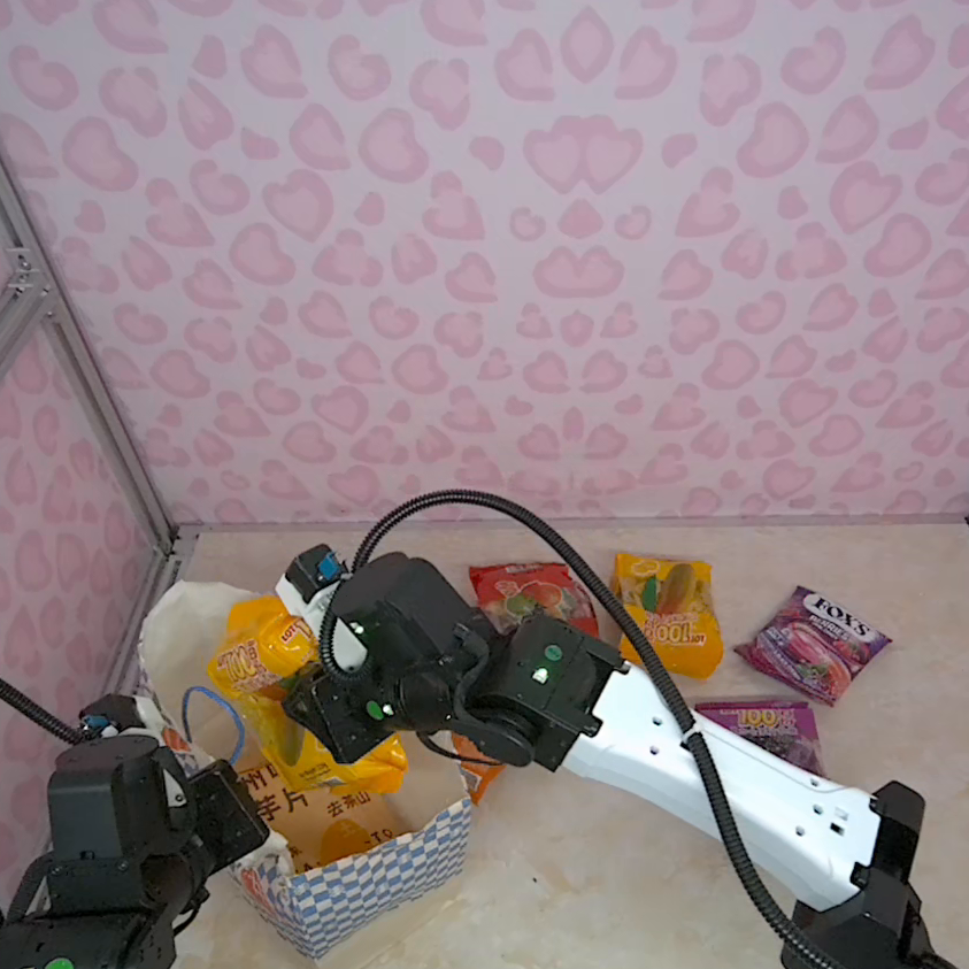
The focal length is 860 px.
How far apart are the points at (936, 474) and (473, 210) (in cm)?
74.0
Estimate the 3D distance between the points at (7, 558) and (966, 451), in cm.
120.3
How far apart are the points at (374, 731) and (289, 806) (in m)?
0.312
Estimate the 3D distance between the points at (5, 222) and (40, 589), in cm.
39.0
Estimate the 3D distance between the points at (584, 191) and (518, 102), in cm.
11.1
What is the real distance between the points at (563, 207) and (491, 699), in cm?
64.6
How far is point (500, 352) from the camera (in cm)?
106.1
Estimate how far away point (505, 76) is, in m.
0.838
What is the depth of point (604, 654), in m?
0.523
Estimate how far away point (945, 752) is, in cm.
100.5
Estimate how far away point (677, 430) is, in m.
1.146
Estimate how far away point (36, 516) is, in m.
0.976
